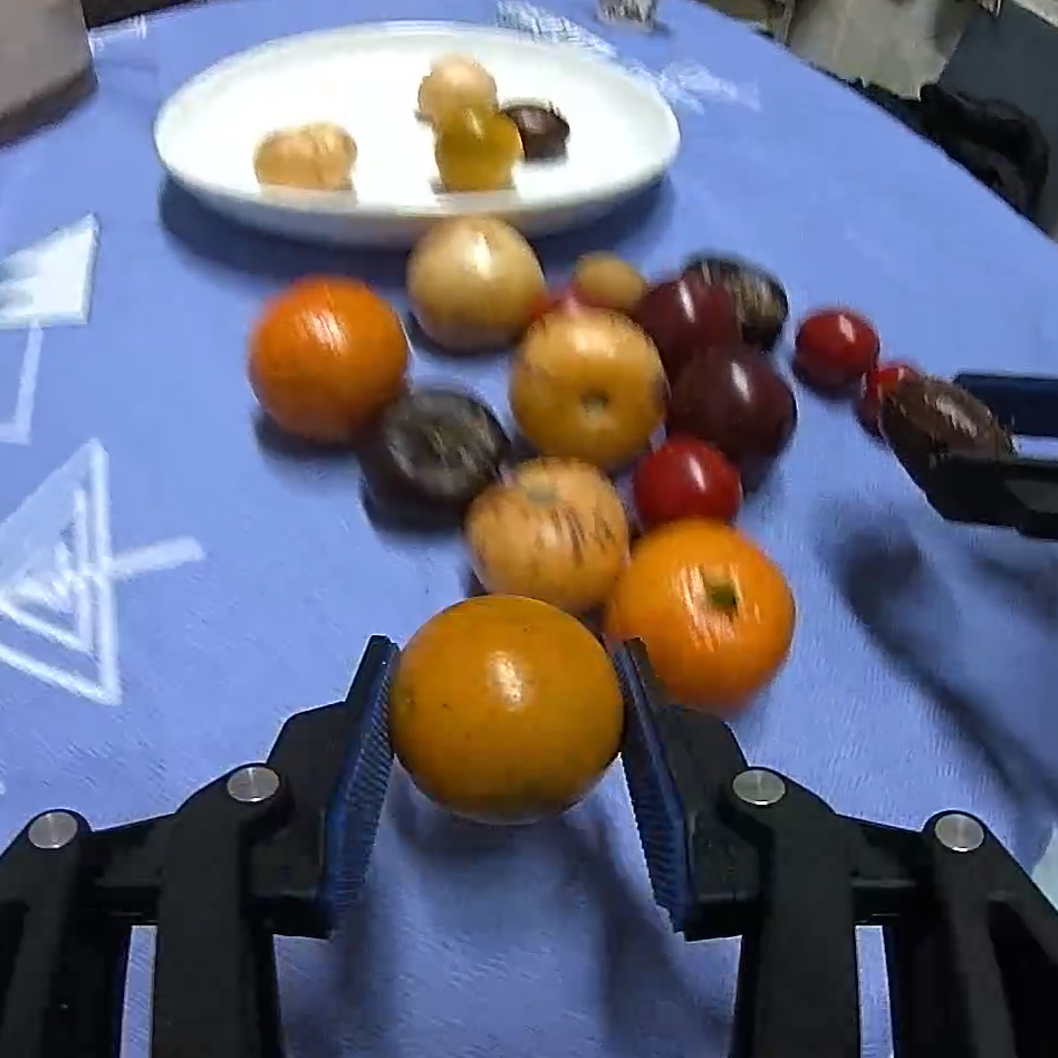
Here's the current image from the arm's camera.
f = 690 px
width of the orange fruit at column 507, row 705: 37 millimetres
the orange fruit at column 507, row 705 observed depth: 94 millimetres
